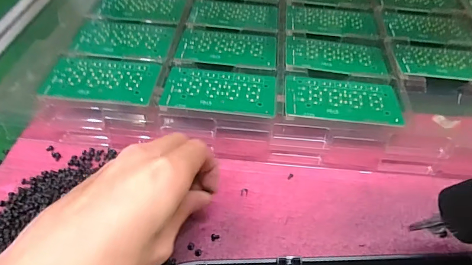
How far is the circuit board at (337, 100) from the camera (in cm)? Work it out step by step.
Opposite edges: (285, 96), (401, 107)
Real size ≈ 11.2 cm
Size in the image = √((401 − 285)² + (107 − 96)²) = 117 px
Focal length ≈ 350 px
Depth = focal length × real size / size in the image = 350 × 11.2 / 117 = 33.5 cm
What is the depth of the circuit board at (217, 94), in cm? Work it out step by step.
Opposite edges: (164, 85), (275, 97)
Real size ≈ 10.9 cm
Size in the image = √((275 − 164)² + (97 − 85)²) = 112 px
Depth = focal length × real size / size in the image = 350 × 10.9 / 112 = 34.1 cm
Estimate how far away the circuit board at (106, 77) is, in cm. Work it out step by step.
Opposite edges: (48, 75), (154, 85)
Real size ≈ 10.5 cm
Size in the image = √((154 − 48)² + (85 − 75)²) = 106 px
Depth = focal length × real size / size in the image = 350 × 10.5 / 106 = 34.7 cm
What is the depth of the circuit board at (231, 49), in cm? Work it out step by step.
Opposite edges: (178, 44), (276, 53)
Real size ≈ 10.7 cm
Size in the image = √((276 − 178)² + (53 − 44)²) = 98 px
Depth = focal length × real size / size in the image = 350 × 10.7 / 98 = 38.2 cm
